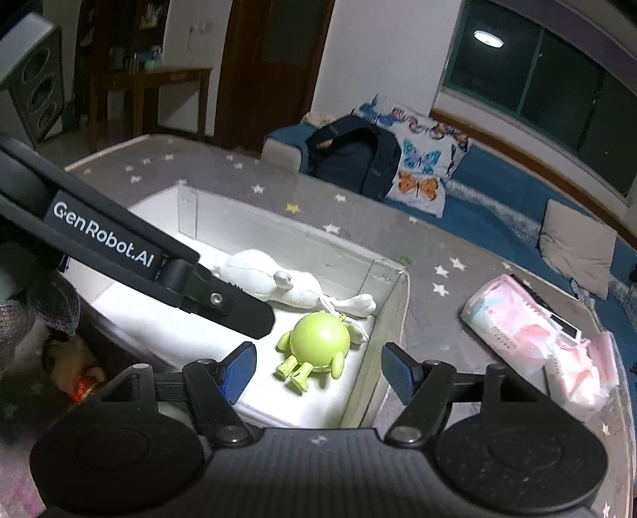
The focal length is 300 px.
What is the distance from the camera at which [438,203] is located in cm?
139.7

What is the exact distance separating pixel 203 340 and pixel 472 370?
0.921ft

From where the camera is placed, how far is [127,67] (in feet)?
5.491

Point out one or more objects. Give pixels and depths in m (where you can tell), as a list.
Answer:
- grey star-patterned mat (430, 247): 0.464 m
- white open-topped cardboard box (392, 303)

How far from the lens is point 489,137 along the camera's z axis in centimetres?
169.9

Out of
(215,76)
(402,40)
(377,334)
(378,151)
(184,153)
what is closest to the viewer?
(377,334)

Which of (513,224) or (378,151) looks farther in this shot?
(513,224)

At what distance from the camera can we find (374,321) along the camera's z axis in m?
0.312

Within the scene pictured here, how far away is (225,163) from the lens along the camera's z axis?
566 mm

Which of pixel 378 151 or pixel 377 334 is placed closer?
pixel 377 334

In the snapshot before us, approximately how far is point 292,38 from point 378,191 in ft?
5.476

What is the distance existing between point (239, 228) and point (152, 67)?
2682mm

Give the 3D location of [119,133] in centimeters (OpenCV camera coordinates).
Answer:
(-228.5, -162.8, 253.4)

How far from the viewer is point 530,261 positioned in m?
1.286

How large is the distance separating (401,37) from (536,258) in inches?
62.22

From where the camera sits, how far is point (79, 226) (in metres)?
0.057

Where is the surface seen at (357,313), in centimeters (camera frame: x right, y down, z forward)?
(3.9, 3.8, 29.6)

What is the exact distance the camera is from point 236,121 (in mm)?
2323
